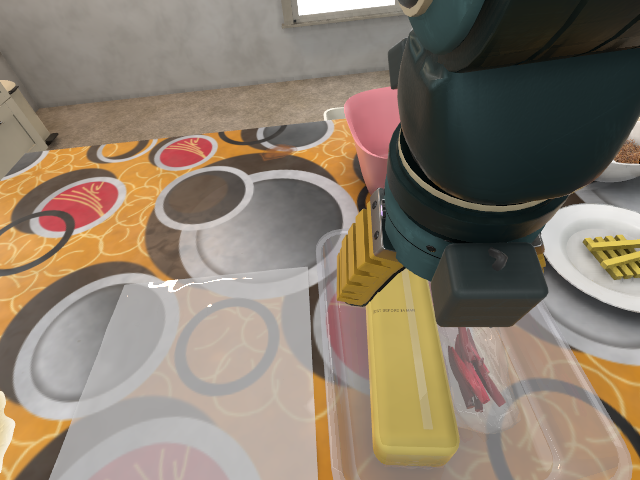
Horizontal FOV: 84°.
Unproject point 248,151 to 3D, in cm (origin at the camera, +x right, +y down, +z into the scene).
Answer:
(-13.7, -16.9, 68.0)

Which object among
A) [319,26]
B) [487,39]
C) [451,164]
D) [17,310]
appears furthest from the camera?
[319,26]

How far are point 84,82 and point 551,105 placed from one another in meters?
3.226

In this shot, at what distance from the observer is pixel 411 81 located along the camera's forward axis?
0.365ft

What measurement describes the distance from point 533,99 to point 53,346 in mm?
527

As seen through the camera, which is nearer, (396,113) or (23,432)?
(23,432)

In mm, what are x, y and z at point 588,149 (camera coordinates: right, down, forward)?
(74, -25, 98)

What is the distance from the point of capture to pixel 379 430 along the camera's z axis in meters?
0.278

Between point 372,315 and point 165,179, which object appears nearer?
point 372,315

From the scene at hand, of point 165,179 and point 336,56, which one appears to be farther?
point 336,56

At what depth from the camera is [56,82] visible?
100.45 inches

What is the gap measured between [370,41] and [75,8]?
190.7 cm

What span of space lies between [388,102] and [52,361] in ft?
1.912

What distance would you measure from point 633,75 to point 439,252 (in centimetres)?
7.8

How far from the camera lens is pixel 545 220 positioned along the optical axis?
0.127 m

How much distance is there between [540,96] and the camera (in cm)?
9.2

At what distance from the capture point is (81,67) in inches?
97.99

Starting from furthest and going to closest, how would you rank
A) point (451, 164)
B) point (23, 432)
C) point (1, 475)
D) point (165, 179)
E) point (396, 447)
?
point (165, 179)
point (23, 432)
point (1, 475)
point (396, 447)
point (451, 164)

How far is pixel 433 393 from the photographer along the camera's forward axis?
11.42 inches

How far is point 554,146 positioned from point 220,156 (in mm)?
646

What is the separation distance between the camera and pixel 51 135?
2276mm

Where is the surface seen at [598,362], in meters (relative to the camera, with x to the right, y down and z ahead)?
(0.282, 0.124, 0.360)

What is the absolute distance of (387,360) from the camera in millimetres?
312
